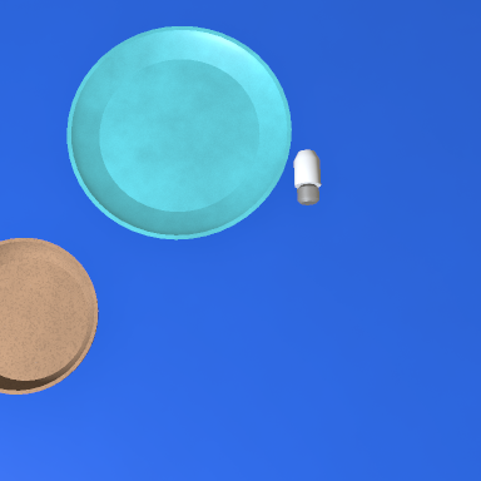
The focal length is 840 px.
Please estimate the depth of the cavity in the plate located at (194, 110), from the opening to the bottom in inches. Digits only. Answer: 0.4
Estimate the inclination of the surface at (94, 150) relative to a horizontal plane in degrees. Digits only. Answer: 21
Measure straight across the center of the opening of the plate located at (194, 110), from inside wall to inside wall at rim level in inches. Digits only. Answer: 6.8
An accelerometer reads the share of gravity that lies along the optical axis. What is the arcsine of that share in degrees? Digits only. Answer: 78
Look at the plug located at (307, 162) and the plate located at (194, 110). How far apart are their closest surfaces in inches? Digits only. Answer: 0.2
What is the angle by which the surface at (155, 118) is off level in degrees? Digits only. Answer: 0
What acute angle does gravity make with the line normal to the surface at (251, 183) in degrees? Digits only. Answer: 22
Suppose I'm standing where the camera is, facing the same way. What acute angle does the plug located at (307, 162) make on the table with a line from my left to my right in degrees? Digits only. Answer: 89
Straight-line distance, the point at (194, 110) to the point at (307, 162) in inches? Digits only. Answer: 4.0
